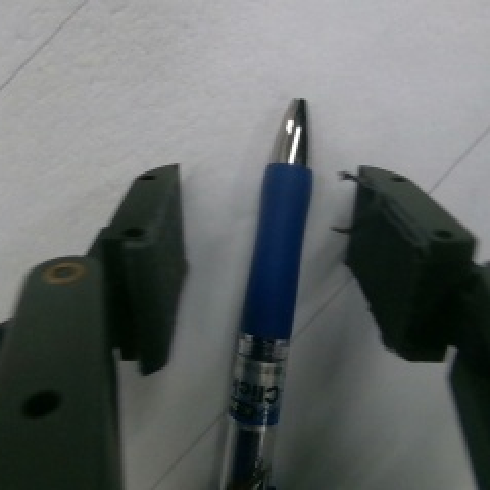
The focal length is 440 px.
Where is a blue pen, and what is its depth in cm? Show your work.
Position in the image: (272, 280)
Edge pixels: (248, 292), (294, 298)
Apparent size = √((294 − 248)² + (298 − 292)²) = 46 px
Actual size ≈ 1.0 cm
Depth = focal length × actual size ÷ apparent size = 440 × 1.0 ÷ 46 = 9.6 cm
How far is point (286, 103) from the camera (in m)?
0.107
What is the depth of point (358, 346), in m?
0.107
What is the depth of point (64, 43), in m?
0.106
